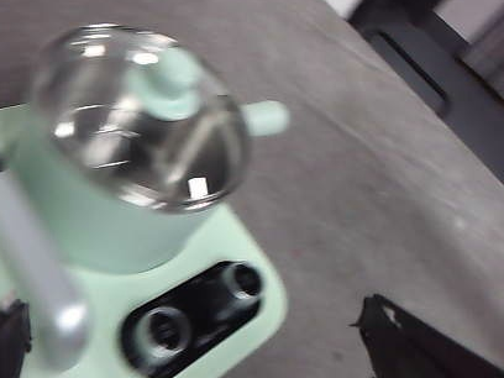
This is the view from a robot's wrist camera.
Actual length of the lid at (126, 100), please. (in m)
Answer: around 0.151 meters
